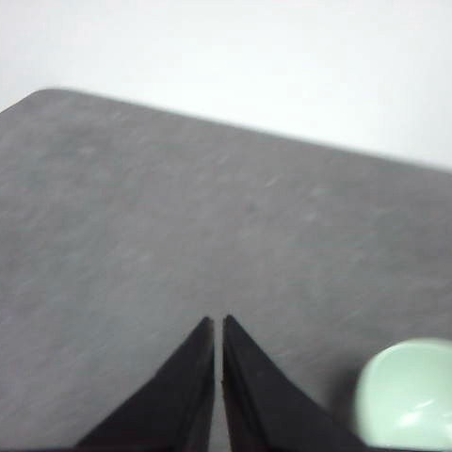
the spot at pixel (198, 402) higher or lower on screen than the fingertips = lower
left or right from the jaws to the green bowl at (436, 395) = right
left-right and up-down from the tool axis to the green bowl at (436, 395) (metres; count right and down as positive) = [0.147, 0.139]
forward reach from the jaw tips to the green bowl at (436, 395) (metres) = 0.128
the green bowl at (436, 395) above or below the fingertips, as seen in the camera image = below
